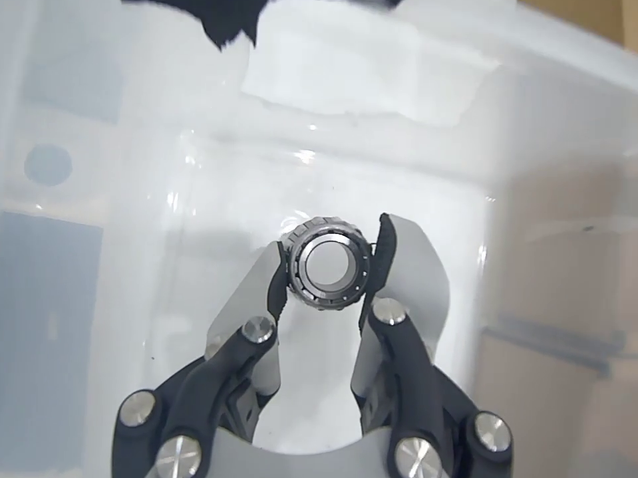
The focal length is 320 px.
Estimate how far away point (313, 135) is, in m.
0.155
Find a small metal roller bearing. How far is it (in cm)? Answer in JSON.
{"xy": [327, 252], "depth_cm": 12.0}
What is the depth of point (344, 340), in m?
0.165
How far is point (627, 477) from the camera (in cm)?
9.3
